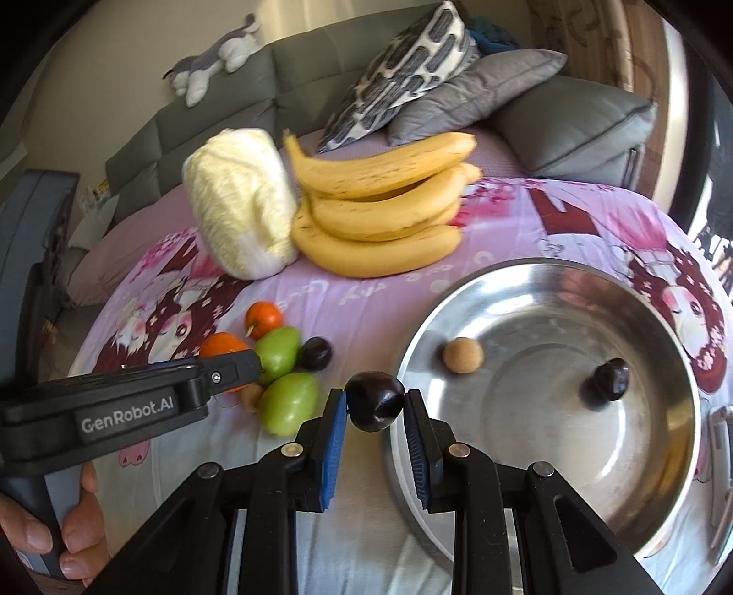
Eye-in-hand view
How far away from the viewer does the spot at pixel (x=315, y=371) sit? Reply in plain English.

219 mm from the camera.

Find the steel bowl. Give the pixel, then the depth in mm.

(x=541, y=270), 192 mm

Point to a dark cherry.

(x=607, y=380)

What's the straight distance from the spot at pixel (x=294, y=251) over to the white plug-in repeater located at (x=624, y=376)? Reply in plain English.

I can't see the white plug-in repeater here.

In this photo, does the napa cabbage lie less than 120 mm from the point the shot was taken from?

No

how far away is the small brown fruit located at (x=252, y=395) from the camera in this shot
Reply in plain English.

199 mm from the camera.

